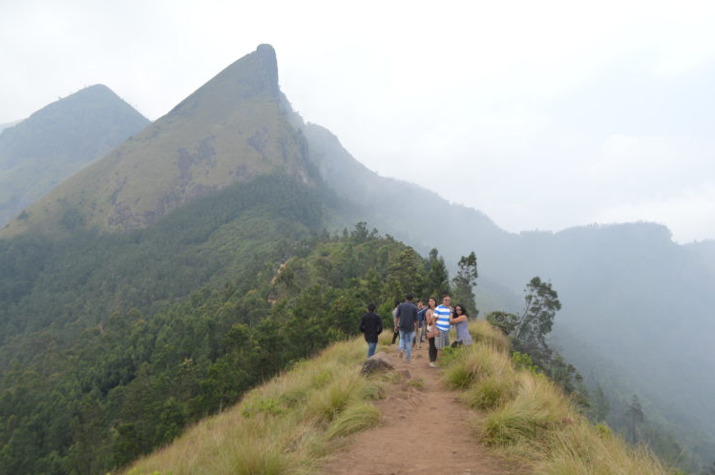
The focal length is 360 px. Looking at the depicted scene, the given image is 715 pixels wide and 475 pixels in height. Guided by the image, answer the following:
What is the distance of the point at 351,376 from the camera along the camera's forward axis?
25.2 feet

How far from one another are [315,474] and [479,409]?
3622mm

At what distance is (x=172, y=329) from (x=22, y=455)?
24.7 metres

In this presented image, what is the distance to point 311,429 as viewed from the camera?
5.72 m

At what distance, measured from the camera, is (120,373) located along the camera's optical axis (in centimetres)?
6507

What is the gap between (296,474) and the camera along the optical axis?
167 inches

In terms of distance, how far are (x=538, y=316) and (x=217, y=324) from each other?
47136 millimetres

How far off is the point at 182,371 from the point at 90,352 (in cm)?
4553

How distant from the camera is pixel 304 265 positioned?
75.3 m

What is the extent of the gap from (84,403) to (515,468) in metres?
68.6

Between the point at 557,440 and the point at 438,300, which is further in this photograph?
the point at 438,300

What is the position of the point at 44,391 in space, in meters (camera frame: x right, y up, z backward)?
(-57.87, -28.75, -66.32)

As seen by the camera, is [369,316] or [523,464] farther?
[369,316]

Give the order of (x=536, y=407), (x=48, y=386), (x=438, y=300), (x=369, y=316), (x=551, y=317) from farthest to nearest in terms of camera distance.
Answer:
(x=48, y=386) → (x=551, y=317) → (x=438, y=300) → (x=369, y=316) → (x=536, y=407)

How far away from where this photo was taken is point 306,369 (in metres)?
11.7

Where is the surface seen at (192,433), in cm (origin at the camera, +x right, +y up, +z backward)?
(-540, -646, -1176)

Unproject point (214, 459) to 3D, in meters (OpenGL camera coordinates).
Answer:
(-2.01, -3.13, -5.04)

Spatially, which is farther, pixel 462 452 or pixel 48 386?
pixel 48 386

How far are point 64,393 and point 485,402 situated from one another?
80.4 meters

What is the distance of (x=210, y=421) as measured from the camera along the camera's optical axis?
539 inches

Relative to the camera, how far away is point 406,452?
5.29 m

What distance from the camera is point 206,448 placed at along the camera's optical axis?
6166 millimetres

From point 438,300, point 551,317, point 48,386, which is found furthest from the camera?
point 48,386
